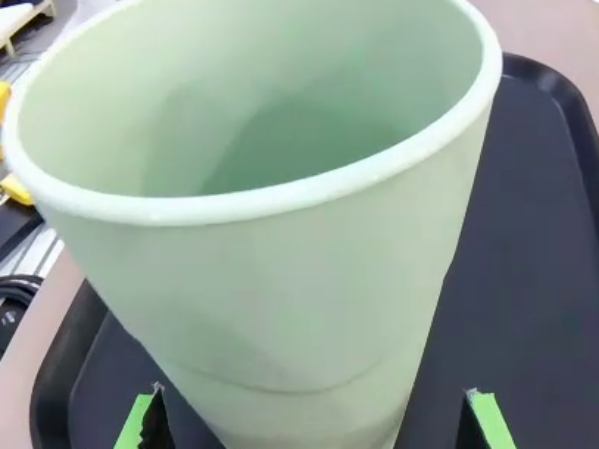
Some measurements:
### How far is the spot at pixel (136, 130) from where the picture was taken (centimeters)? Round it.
Roughly 12 centimetres

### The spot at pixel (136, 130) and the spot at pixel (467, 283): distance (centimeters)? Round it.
Roughly 17 centimetres

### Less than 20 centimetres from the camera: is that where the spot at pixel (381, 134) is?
Yes

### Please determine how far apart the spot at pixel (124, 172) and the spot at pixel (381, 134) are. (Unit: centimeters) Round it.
Roughly 6 centimetres

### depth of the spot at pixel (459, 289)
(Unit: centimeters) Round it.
Roughly 24 centimetres

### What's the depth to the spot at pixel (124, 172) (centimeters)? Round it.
Roughly 12 centimetres

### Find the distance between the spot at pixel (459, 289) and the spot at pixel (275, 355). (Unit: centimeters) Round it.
Roughly 17 centimetres

